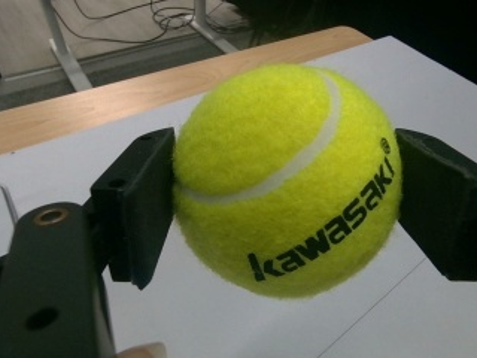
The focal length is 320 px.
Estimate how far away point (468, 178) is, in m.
0.08
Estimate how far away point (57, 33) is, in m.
1.52
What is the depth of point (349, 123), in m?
0.09
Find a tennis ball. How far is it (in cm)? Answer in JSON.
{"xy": [286, 164], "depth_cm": 8.1}
